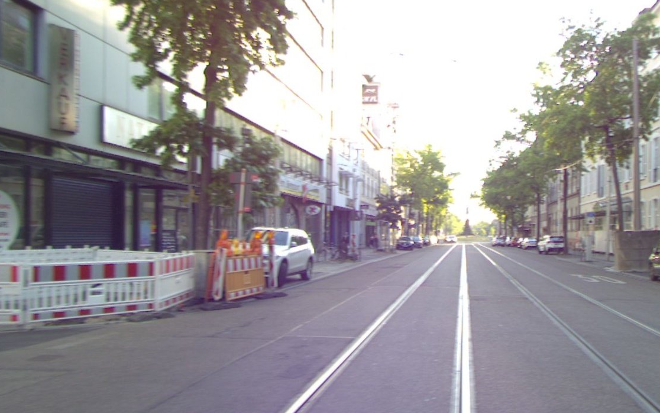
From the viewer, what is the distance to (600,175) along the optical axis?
5172 cm

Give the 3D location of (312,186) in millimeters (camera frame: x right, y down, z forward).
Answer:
(-1095, -1242, 39840)

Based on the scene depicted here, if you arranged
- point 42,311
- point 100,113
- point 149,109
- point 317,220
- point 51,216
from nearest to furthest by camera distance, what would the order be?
point 42,311 < point 51,216 < point 100,113 < point 149,109 < point 317,220

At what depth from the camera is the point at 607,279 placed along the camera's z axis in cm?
1906

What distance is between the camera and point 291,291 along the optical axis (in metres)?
15.7

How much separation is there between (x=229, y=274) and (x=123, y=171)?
573cm

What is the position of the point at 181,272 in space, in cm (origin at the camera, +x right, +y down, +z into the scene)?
(-303, 133, 1243)

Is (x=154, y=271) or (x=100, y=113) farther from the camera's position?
(x=100, y=113)

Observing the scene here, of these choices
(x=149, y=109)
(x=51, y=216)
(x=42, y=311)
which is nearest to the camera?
(x=42, y=311)

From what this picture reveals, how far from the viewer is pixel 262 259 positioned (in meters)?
14.8

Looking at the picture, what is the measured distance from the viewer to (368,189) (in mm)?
64067

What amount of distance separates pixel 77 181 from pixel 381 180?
57.5 meters

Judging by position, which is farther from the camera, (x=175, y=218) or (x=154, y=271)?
(x=175, y=218)

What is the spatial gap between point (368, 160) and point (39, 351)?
5694cm

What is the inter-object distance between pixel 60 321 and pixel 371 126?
62.0m

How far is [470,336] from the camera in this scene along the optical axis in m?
8.25

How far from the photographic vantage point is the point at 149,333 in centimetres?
905

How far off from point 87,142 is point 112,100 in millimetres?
1822

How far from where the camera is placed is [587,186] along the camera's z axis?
58.5 meters

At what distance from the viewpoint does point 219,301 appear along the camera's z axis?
12590 mm

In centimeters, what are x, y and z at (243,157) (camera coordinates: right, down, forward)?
(-211, -117, 1509)

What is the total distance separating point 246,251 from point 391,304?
3.77 meters

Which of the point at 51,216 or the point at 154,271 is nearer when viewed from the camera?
the point at 154,271
